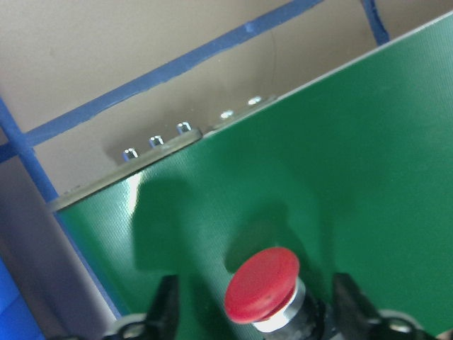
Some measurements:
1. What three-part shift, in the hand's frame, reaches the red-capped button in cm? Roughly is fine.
0 cm to the right, then 1 cm up, then 1 cm back
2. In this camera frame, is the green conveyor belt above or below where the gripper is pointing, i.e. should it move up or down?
up
